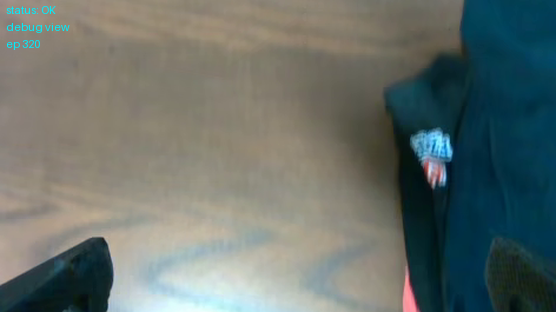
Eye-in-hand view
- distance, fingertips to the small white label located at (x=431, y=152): 246 millimetres
